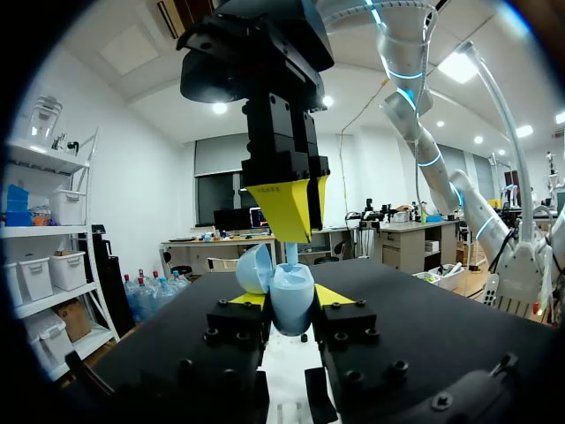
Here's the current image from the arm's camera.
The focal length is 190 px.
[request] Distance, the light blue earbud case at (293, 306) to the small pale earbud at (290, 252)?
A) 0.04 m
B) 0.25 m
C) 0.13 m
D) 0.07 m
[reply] A
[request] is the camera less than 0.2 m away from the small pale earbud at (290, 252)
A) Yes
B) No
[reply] A
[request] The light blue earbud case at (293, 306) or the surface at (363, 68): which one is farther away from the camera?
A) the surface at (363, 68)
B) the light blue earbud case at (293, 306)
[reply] A
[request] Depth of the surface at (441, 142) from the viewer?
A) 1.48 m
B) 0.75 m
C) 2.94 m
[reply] C
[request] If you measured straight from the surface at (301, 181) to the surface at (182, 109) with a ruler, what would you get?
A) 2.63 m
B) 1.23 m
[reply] A
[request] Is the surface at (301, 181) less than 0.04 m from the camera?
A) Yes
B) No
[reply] B
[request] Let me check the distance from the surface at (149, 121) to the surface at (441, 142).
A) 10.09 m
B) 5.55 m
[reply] B
